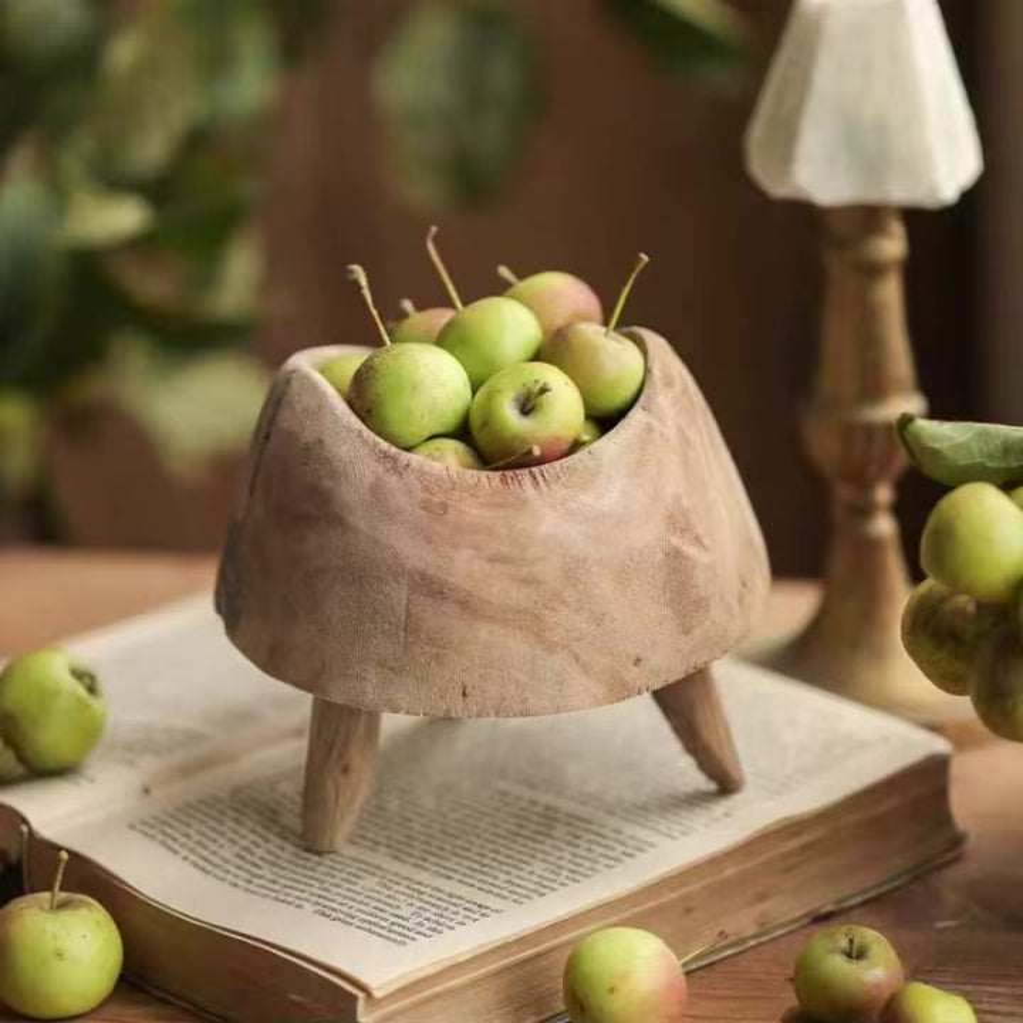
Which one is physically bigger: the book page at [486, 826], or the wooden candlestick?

book page

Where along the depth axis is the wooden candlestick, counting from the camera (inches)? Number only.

38.8

